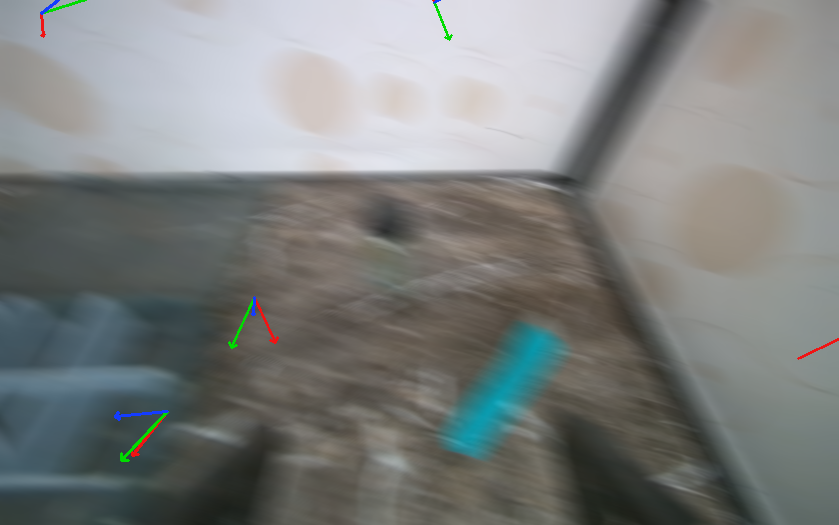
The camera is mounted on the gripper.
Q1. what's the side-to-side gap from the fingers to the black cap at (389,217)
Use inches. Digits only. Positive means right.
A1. -1.0

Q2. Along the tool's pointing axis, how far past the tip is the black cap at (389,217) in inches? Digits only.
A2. 7.6

